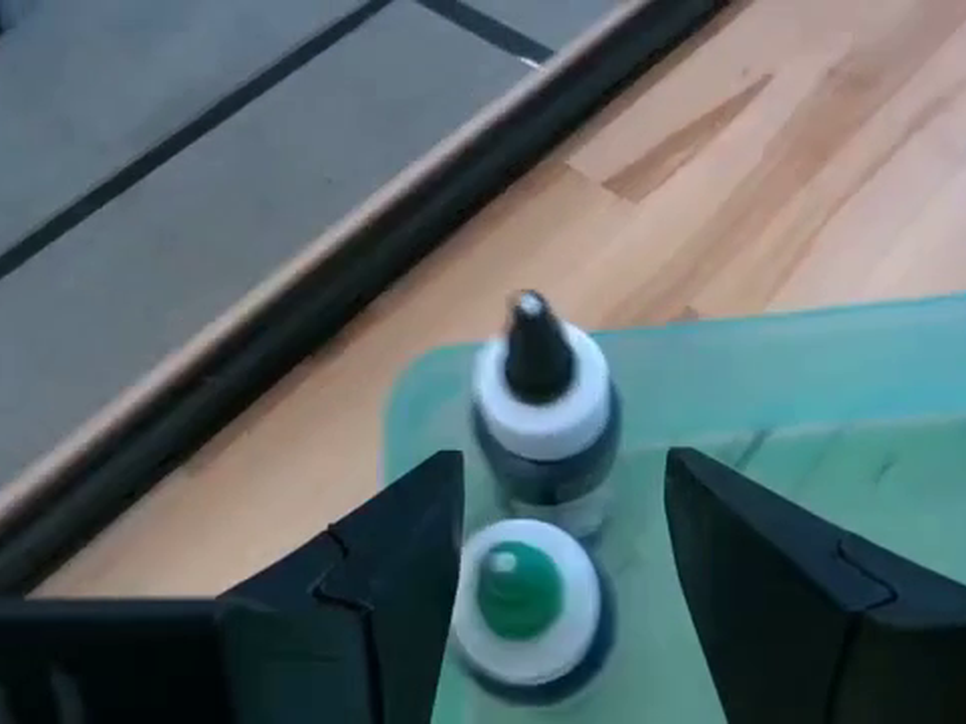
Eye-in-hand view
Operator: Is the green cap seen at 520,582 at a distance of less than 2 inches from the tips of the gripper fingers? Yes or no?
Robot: Yes.
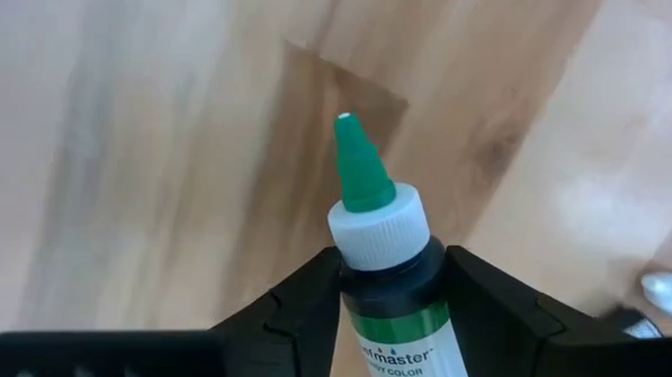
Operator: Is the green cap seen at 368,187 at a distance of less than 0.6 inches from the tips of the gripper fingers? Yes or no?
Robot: No.
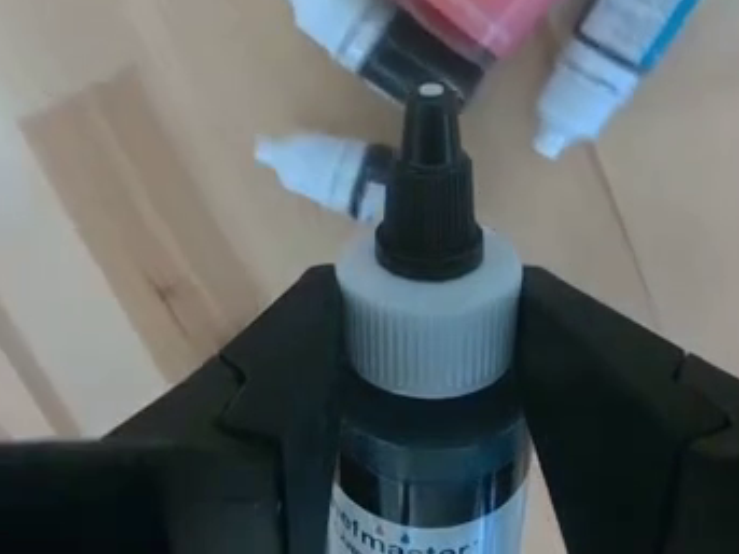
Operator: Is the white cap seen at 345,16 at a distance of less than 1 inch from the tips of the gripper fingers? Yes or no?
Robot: No.
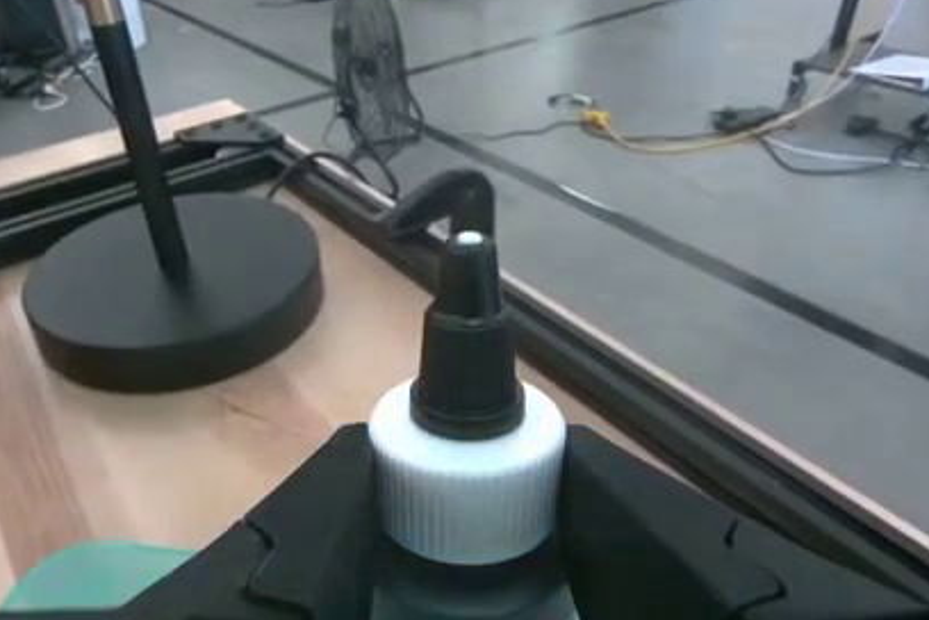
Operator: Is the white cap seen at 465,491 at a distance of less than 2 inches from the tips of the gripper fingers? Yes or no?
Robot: Yes.
